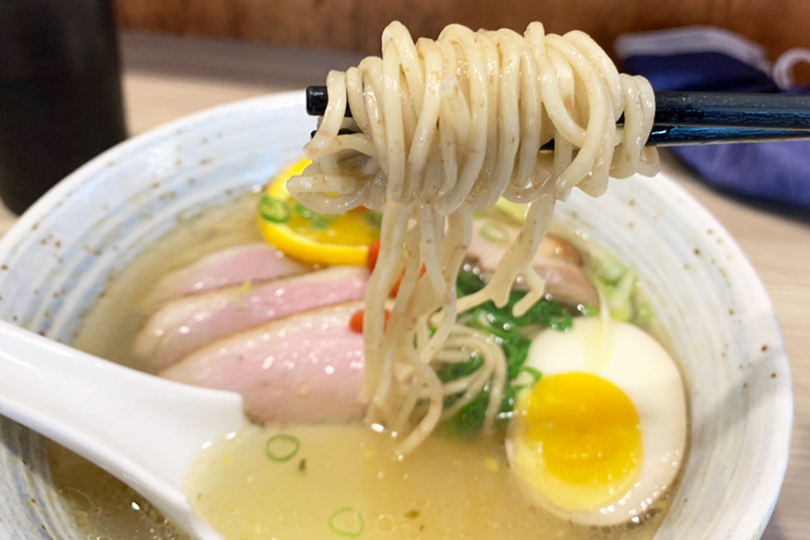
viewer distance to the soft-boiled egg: 22.8 centimetres.
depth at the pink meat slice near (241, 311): 25.6 centimetres.
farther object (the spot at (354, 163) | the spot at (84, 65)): The spot at (84, 65).
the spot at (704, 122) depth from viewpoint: 18.4 centimetres.
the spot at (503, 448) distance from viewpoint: 23.4 centimetres.
